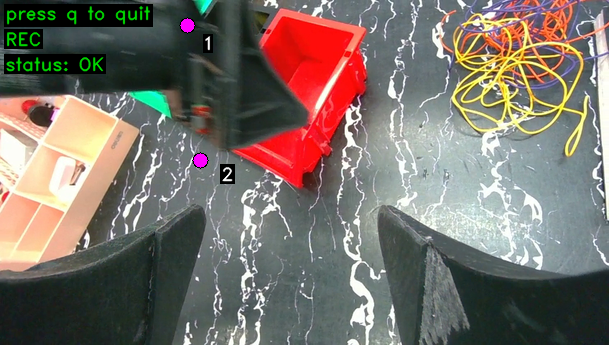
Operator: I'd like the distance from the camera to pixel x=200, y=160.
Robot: The depth is 0.458 metres.
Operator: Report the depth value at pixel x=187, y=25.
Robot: Approximately 0.181 metres.
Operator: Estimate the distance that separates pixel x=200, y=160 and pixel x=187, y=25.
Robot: Approximately 0.297 metres.
